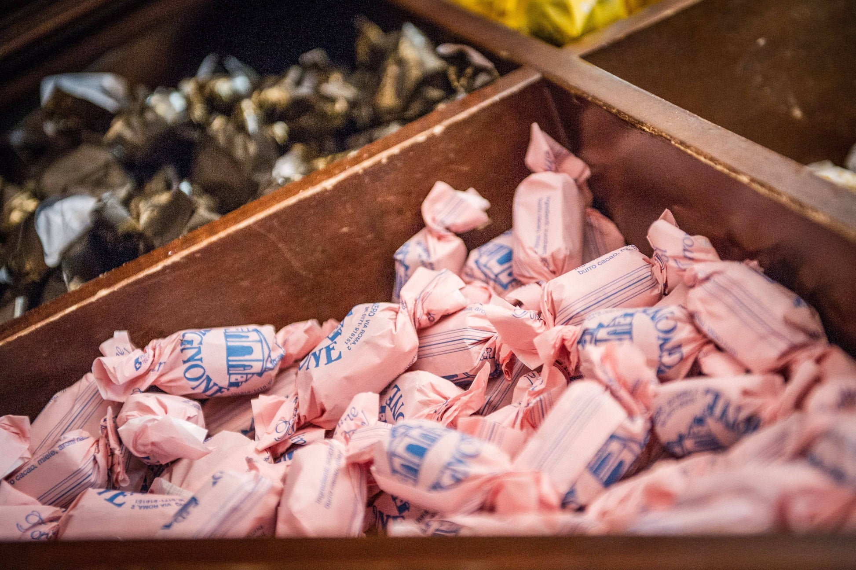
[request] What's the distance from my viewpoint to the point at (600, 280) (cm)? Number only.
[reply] 24.9
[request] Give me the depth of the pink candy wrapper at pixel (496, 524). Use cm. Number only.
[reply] 17.2
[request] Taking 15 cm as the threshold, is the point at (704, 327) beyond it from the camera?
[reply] yes
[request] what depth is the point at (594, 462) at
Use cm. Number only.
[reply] 18.7
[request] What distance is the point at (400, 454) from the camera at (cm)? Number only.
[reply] 19.9
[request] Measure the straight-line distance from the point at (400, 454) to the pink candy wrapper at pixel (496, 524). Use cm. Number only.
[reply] 3.8
